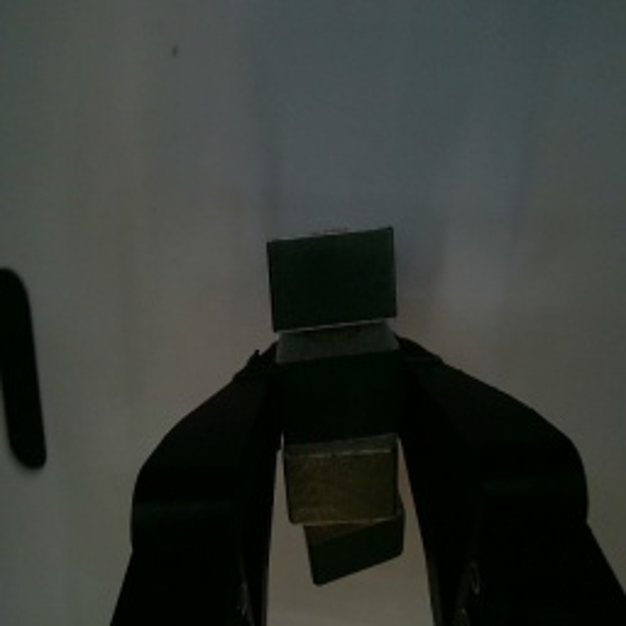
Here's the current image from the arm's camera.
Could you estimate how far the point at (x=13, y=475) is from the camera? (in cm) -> Maybe 19.1cm.
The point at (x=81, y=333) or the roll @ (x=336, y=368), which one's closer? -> The roll @ (x=336, y=368) is nearer the lens.
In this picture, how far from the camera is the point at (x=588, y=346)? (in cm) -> I'd say 15.8cm.
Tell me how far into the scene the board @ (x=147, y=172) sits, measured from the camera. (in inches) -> It's 6.4in away.
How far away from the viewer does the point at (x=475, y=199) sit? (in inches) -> Estimated at 6.1in.
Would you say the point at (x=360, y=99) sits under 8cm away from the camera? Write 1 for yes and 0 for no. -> 0
